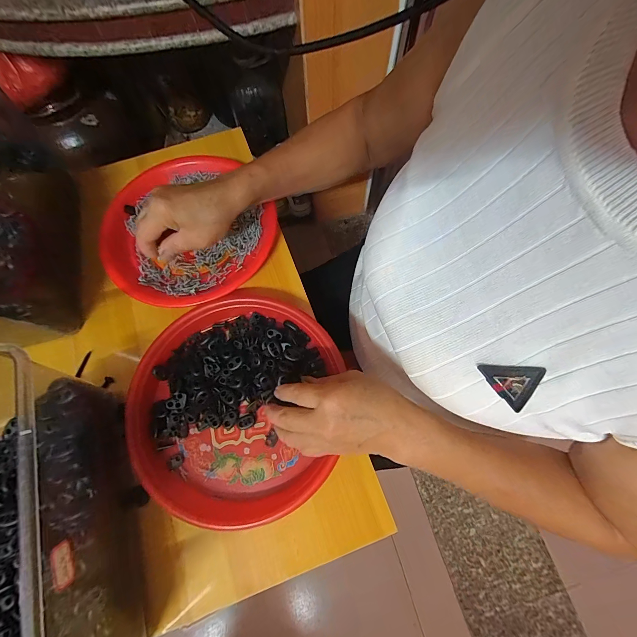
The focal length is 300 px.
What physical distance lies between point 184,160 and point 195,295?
21.6 cm

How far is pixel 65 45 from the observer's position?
0.482 m

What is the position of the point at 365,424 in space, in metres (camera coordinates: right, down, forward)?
(0.040, 0.089, 0.249)

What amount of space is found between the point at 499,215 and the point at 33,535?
48.2 centimetres

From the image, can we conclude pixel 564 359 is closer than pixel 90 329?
Yes

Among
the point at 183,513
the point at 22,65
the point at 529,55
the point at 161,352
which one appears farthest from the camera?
the point at 22,65

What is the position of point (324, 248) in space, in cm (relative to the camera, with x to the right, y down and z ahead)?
(2.1, -24.6, 104.8)

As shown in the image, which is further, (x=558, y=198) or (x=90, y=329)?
(x=90, y=329)

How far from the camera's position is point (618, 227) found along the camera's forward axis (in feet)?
0.429

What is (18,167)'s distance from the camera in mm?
353

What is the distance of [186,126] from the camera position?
1081 millimetres

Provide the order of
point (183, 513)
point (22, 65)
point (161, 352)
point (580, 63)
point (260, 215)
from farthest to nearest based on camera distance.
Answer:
point (22, 65)
point (260, 215)
point (161, 352)
point (183, 513)
point (580, 63)

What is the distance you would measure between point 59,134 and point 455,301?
1033 millimetres

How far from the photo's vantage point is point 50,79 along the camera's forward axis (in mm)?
688

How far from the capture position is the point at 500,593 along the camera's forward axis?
2.293 feet

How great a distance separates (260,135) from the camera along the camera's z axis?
3.380 feet

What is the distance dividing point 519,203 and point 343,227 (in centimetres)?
91.5

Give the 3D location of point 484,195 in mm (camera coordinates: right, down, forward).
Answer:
(103, -76, 184)

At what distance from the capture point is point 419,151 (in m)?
0.240

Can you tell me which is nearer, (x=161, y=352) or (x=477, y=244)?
(x=477, y=244)

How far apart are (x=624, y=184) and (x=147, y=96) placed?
1.184 metres

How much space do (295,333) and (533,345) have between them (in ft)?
0.808

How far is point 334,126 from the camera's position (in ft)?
1.140
